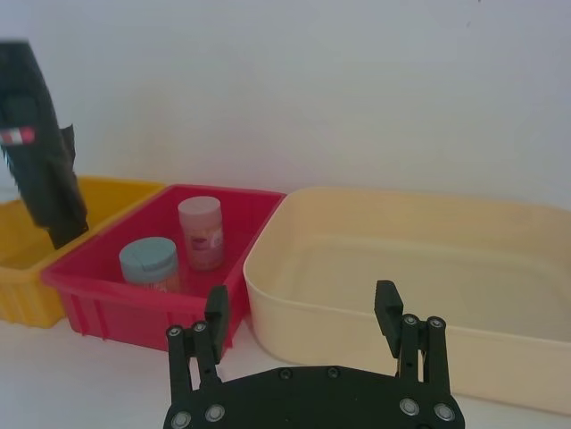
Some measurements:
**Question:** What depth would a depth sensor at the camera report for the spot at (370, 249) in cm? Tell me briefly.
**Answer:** Around 46.5 cm.

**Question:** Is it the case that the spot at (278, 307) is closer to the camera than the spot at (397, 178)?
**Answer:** yes

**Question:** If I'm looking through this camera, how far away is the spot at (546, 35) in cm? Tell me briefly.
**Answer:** Maybe 35.1 cm.

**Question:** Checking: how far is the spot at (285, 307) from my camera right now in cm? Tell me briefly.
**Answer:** I'd estimate 25.9 cm.

